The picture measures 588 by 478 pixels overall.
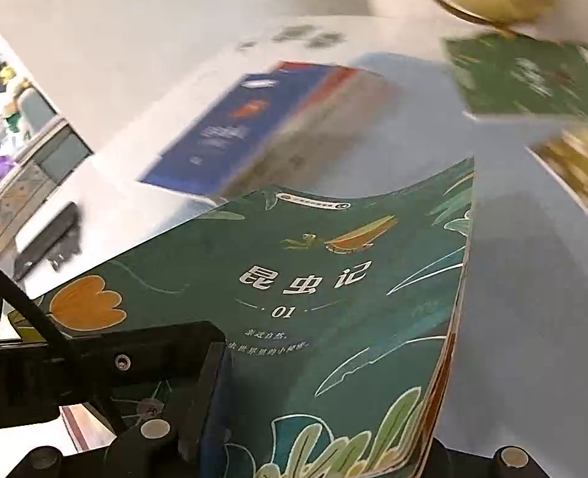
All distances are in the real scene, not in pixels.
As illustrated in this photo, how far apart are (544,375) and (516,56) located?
1.198 ft

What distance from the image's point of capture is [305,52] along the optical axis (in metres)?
0.596

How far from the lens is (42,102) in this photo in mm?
1451

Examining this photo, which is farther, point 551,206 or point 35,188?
point 35,188

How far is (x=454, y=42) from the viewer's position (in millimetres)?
405

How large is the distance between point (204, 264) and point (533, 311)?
0.202 meters

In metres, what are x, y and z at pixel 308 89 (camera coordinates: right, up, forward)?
(0.017, 0.160, 0.386)

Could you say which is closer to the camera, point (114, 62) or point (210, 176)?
point (210, 176)

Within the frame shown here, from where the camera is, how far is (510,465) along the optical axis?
0.198 ft

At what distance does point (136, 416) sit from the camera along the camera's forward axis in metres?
0.103

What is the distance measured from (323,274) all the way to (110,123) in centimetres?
161.3

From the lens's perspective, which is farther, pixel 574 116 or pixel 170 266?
pixel 574 116

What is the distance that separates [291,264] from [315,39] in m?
0.595

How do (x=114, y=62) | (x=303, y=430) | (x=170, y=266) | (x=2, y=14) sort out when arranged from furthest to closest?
(x=114, y=62), (x=2, y=14), (x=170, y=266), (x=303, y=430)

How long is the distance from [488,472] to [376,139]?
340mm

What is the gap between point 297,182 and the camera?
1.167 ft

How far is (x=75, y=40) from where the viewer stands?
118.2 centimetres

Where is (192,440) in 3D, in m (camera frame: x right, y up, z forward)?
(-0.021, -0.042, 0.070)

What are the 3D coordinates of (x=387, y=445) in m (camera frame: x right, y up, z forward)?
(0.021, -0.045, 0.073)

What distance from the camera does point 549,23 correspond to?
1.268 feet

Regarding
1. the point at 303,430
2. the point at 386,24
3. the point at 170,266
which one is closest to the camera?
the point at 303,430

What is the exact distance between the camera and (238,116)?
0.403 meters

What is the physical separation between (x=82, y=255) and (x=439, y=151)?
44.0 centimetres
